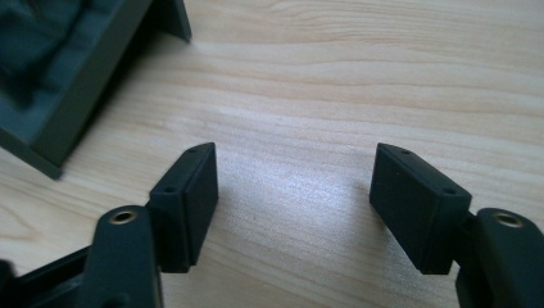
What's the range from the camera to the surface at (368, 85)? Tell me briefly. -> The z-distance from the camera to the surface at (368, 85) is 0.13 meters.
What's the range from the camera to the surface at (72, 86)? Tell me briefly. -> The z-distance from the camera to the surface at (72, 86) is 0.10 meters.
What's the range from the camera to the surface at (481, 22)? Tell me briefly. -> The z-distance from the camera to the surface at (481, 22) is 0.16 meters.
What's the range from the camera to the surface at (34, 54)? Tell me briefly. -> The z-distance from the camera to the surface at (34, 54) is 0.10 meters.
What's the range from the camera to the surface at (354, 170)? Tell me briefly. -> The z-distance from the camera to the surface at (354, 170) is 0.11 meters.
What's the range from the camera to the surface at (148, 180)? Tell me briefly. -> The z-distance from the camera to the surface at (148, 180) is 0.11 meters.
